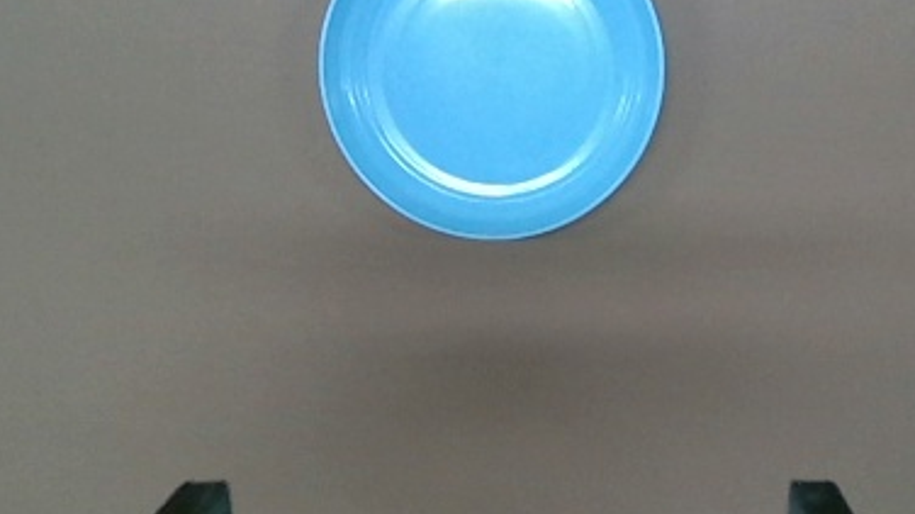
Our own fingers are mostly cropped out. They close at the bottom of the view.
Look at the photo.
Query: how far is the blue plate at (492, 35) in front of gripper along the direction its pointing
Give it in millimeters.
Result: 398 millimeters.
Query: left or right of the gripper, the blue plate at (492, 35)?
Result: Left.
